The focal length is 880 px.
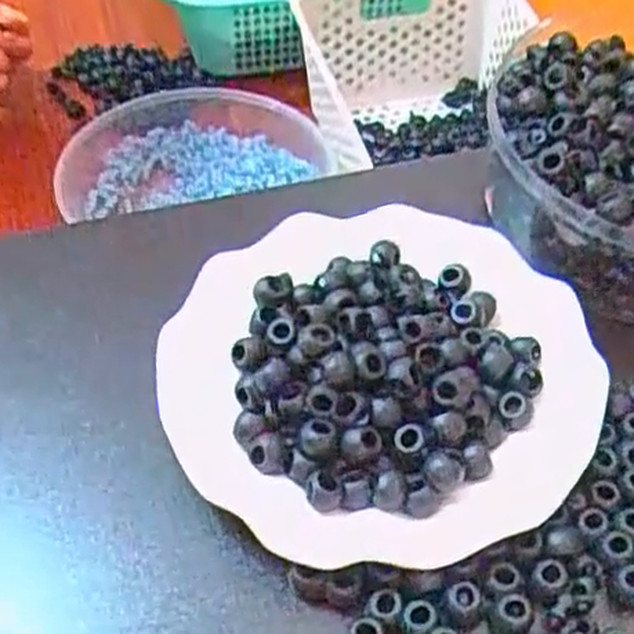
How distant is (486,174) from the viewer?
48.0 centimetres

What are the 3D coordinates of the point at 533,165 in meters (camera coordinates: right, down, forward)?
(0.099, -0.069, 0.399)

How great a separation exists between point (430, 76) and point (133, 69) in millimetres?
310

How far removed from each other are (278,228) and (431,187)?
10.9 cm

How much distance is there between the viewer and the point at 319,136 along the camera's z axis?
33.16 inches

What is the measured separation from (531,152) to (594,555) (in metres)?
0.186

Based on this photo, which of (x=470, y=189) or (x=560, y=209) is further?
(x=470, y=189)

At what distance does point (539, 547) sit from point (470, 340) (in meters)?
0.095

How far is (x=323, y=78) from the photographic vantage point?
87.2 centimetres

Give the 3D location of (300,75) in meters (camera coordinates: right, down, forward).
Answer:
(-0.015, -0.240, 0.908)

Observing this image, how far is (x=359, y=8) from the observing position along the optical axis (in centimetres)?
82.9

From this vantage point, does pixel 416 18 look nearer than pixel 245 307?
No

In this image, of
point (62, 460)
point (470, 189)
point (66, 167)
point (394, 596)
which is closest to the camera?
point (394, 596)

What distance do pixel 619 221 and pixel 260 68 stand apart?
61.7 cm

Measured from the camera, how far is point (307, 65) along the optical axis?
86.2 cm

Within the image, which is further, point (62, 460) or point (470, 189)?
point (470, 189)

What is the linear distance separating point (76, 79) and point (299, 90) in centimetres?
23.2

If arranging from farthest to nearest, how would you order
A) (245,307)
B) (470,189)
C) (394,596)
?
(470,189)
(245,307)
(394,596)

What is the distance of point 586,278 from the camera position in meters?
0.417

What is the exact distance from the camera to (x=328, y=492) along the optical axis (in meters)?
0.328

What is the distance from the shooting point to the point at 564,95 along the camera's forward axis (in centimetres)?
42.5

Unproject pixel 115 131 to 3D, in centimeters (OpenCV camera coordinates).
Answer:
(-18.5, -17.0, 85.5)

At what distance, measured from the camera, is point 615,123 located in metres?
0.411
